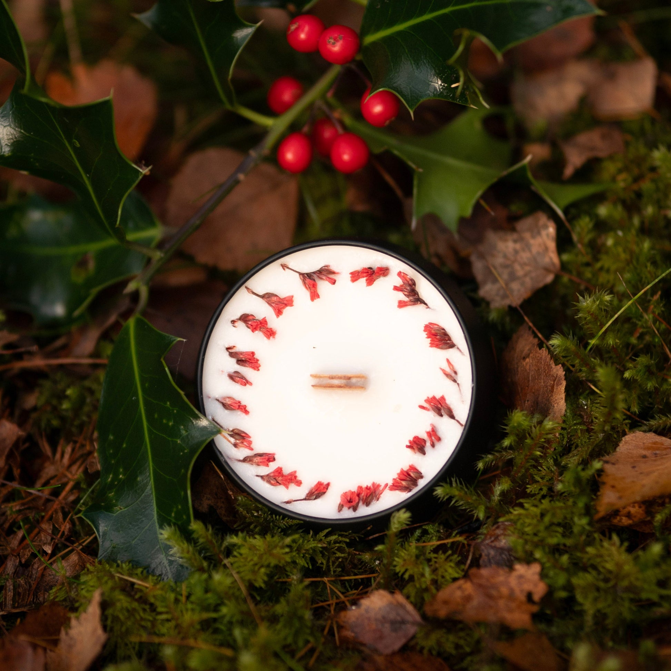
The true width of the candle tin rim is 7.4 cm.
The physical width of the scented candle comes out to 7.2 cm.
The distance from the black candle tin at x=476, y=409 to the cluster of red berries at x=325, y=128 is 10.0 cm.
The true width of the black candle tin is 7.3 cm.
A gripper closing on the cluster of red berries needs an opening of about 3.6 cm.
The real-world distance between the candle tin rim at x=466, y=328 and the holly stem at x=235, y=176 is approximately 8.2 cm.
